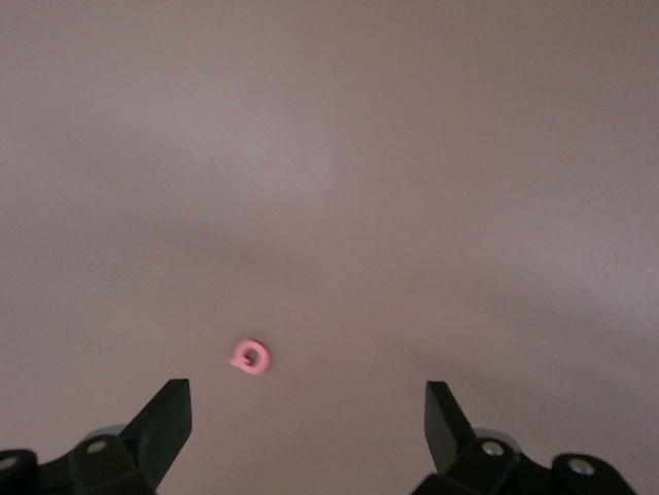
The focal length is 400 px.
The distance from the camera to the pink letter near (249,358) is 39.5 centimetres.
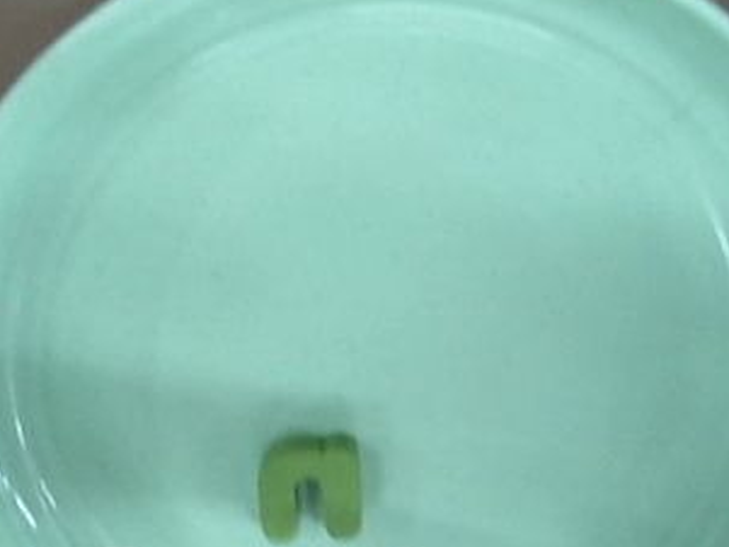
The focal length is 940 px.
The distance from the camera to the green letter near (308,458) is 20.8 centimetres.
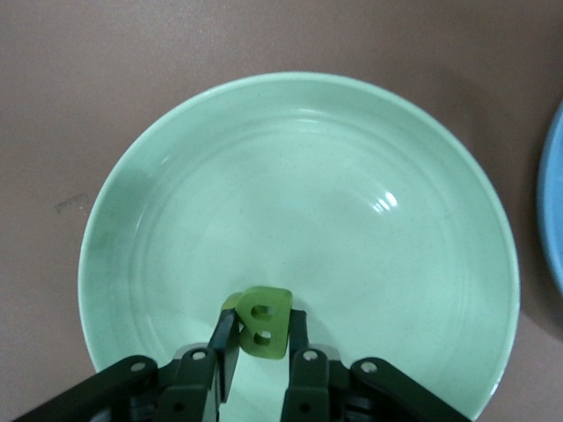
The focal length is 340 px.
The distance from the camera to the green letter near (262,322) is 16.0 centimetres.
